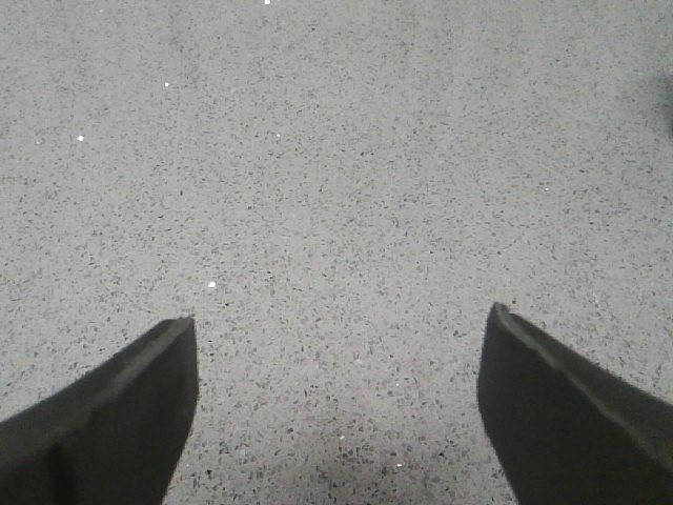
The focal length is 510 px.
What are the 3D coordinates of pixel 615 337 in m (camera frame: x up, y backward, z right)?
(-0.060, -0.287, 0.153)

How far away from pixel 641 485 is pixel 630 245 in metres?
0.292

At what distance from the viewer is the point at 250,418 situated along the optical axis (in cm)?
26.3

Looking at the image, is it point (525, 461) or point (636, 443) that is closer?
point (636, 443)

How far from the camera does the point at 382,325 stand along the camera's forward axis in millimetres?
291

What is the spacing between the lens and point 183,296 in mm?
302

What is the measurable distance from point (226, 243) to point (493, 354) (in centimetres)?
23.7

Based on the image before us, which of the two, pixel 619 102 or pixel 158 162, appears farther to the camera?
pixel 619 102

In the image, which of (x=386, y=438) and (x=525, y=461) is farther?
(x=386, y=438)

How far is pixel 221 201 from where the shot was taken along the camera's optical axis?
0.342 m

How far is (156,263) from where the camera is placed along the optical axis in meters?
0.315

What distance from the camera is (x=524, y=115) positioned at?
386mm

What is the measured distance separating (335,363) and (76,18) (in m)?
0.390

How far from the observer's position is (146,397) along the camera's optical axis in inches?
3.51

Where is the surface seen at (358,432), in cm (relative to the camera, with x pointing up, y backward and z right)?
(-10.2, -25.9, 1.0)

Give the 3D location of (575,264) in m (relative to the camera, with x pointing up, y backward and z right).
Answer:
(-0.021, -0.313, 0.144)

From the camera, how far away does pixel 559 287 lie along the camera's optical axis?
0.304 meters

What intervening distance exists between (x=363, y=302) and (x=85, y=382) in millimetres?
225

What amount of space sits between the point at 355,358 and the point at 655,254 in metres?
0.195

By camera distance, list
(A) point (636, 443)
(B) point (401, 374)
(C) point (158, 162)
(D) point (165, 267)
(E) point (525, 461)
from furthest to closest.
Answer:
1. (C) point (158, 162)
2. (D) point (165, 267)
3. (B) point (401, 374)
4. (E) point (525, 461)
5. (A) point (636, 443)

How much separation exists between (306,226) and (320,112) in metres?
0.106

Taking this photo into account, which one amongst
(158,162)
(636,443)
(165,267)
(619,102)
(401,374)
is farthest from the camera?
(619,102)

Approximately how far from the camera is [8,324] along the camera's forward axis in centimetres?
29.2
